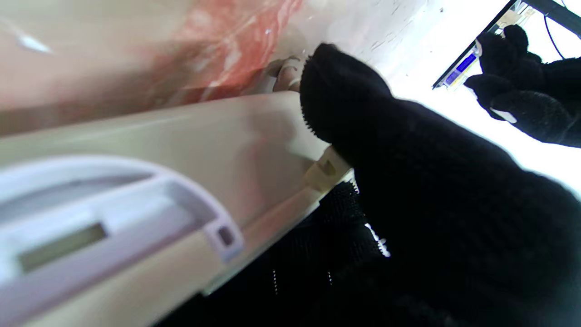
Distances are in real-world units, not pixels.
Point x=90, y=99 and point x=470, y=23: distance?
About 570 millimeters

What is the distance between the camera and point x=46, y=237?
About 47 millimeters

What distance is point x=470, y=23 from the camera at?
About 436 millimeters

